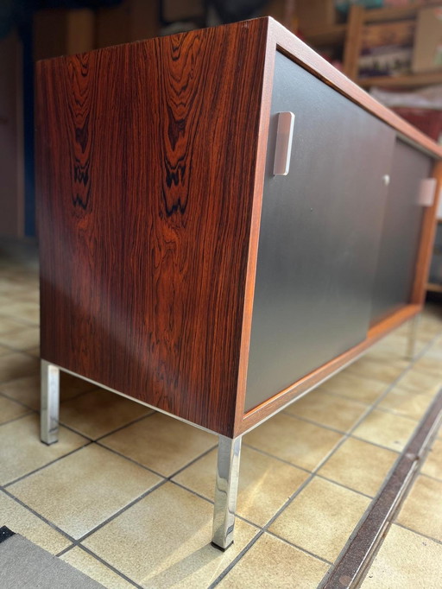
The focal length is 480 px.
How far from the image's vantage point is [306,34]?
3174 millimetres

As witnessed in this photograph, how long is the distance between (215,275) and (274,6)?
10.3 feet

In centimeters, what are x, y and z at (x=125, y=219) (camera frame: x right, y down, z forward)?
(-18, -14, 92)

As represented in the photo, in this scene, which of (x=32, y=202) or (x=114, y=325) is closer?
(x=114, y=325)

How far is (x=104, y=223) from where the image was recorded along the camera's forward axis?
952 millimetres

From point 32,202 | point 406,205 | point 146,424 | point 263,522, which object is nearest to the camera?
point 263,522

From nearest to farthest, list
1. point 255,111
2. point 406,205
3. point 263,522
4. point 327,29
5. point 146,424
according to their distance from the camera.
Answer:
point 255,111
point 263,522
point 146,424
point 406,205
point 327,29

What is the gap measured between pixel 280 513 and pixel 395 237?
40.6 inches

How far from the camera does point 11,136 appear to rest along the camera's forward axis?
482 cm

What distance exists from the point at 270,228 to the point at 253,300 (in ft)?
0.43

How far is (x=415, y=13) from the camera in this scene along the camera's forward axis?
287cm

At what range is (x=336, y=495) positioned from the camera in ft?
3.51

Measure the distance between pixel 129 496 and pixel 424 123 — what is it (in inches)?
111

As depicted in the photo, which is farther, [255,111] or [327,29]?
[327,29]

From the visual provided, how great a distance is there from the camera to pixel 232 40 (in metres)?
0.74

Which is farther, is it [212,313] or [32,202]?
[32,202]

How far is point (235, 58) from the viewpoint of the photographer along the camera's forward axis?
2.44ft

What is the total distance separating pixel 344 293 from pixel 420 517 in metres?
0.54

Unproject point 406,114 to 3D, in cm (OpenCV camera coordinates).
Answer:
(116, -112, 300)

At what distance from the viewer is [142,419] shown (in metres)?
1.34

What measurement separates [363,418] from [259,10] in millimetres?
2961

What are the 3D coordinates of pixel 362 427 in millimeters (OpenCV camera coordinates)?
(417, 391, 1418)

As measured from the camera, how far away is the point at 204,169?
0.80 meters
